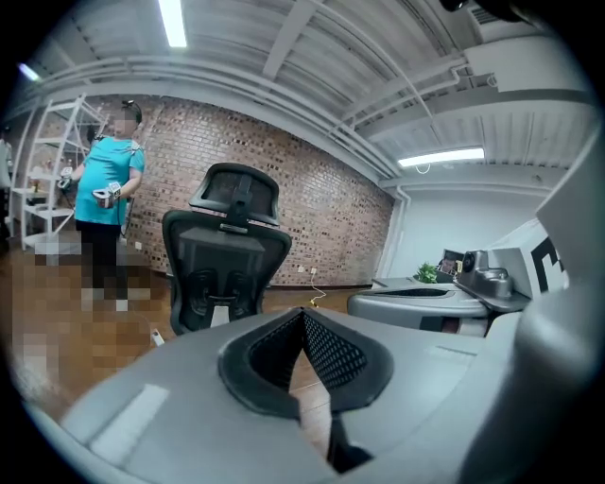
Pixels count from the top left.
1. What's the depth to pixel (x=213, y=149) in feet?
4.6 ft
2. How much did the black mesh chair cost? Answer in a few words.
Can't tell from the photo.
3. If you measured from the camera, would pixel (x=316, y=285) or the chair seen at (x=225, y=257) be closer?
The chair seen at (x=225, y=257)
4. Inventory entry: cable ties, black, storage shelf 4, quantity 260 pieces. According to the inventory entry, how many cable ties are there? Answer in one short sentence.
The entry lists 260 pieces.
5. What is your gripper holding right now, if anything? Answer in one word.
Nothing
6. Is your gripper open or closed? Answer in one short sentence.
The gripper's black jaws are partly open, with a gap between them.
